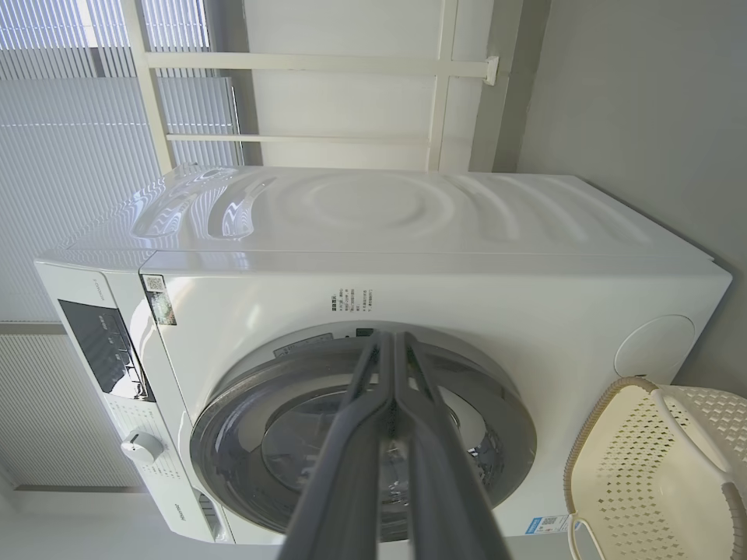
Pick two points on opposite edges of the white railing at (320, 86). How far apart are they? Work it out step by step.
Real size ~ 79.1 cm
Endpoints: (139, 86), (448, 86)
Size in pixels = 448 - 139 = 309 px
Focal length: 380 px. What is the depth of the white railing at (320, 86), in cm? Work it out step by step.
Depth = focal length * real size / size in pixels = 380 * 79.1 / 309 = 97.3 cm
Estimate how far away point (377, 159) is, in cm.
112.4
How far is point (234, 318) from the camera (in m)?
0.418
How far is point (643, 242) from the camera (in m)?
0.476
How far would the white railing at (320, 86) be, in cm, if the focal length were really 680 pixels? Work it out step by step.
Depth = focal length * real size / size in pixels = 680 * 79.1 / 309 = 174.1 cm
